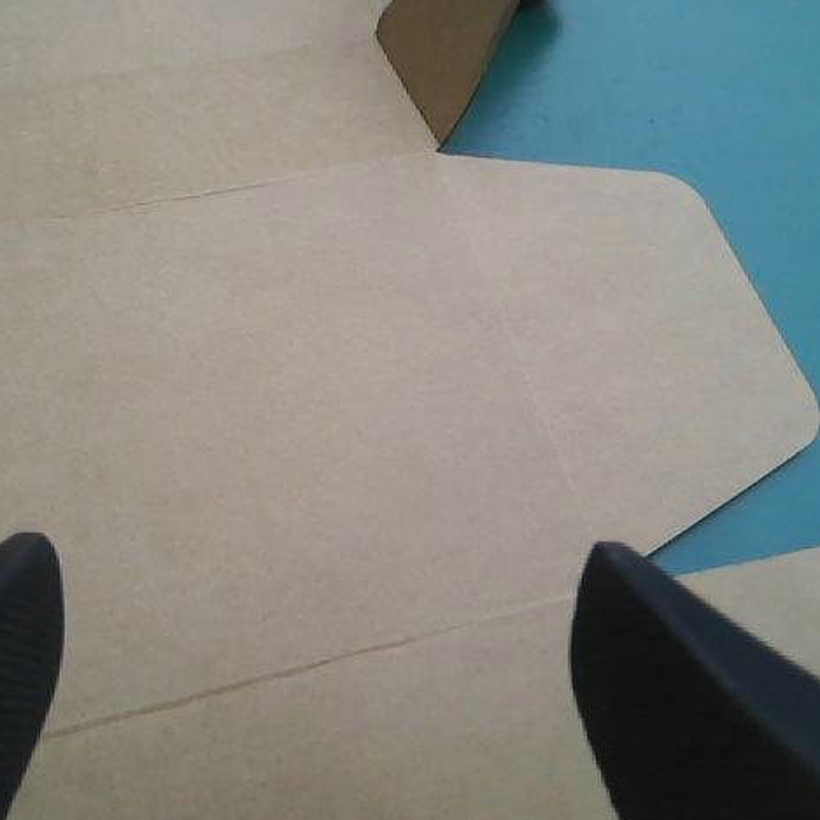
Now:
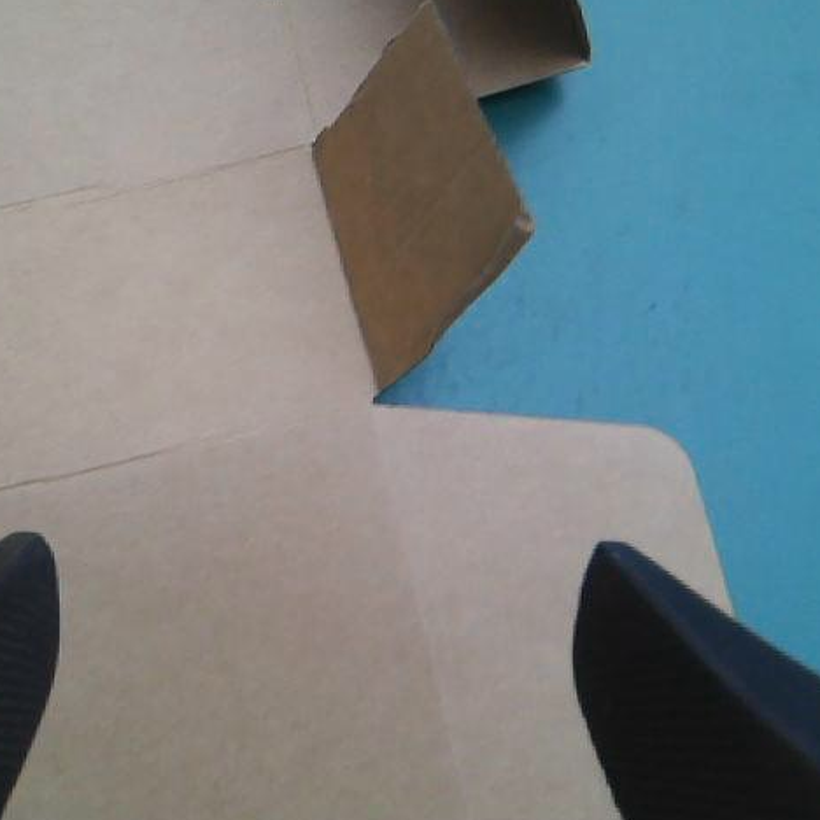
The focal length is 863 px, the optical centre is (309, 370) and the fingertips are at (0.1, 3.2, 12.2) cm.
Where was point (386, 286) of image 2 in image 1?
[442, 65]
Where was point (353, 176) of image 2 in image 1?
[411, 13]
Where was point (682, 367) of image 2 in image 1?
[682, 154]
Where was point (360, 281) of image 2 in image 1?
[419, 82]
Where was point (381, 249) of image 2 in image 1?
[435, 41]
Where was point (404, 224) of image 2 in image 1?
[453, 10]
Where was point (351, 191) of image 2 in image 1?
[409, 25]
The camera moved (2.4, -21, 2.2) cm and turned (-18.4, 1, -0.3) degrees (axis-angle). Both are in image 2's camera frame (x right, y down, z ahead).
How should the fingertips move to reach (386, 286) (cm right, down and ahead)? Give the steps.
In image 1: (442, 65)
Lens distortion: small
Corrected for the turn = (442, 65) rotated by (18.4, -1, 0.3) degrees = (453, -299)
Parallax in y = -299 - 286 = -585 px
Pixels from centre = -299 - 370 = -669 px
Depth = (focal length · move down - pixels from centre · move ahead) / parallax = (863 · (-21) - (-669) · 2.2) / (-585) = (-18123 - (-1471.8)) / (-585) = -16651.2 / (-585) = 28.5 cm
Right of the camera = (x - centre x) · depth / focal length = (386 - 309) · 28.5 / 863 = 2.5 cm
Down from the camera = (y - centre y) · depth / focal length = (286 - 370) · 28.5 / 863 = -2.8 cm
From the fingertips = (right, down, depth) - fingertips = (2.5, -2.8, 28.5) - (0.1, 3.2, 12.2) = (2.4, -6.0, 16.3) cm
Would closing now pinch that exact spot? no
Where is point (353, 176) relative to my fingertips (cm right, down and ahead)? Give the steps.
In image 1: (411, 13)
Lens distortion: small
Corrected for the turn = (411, 13) rotated by (18.4, -1, 0.3) degrees = (420, -375)
Parallax in y = -375 - 176 = -551 px
Pixels from centre = -375 - 370 = -745 px
Depth = (focal length · move down - pixels from centre · move ahead) / parallax = (863 · (-21) - (-745) · 2.2) / (-551) = (-18123 - (-1639)) / (-551) = -16484 / (-551) = 29.9 cm
Right of the camera = (x - centre x) · depth / focal length = (353 - 309) · 29.9 / 863 = 1.5 cm
Down from the camera = (y - centre y) · depth / focal length = (176 - 370) · 29.9 / 863 = -6.7 cm
From the fingertips = (right, down, depth) - fingertips = (1.5, -6.7, 29.9) - (0.1, 3.2, 12.2) = (1.4, -9.9, 17.7) cm
Would closing now pinch that exact spot? no
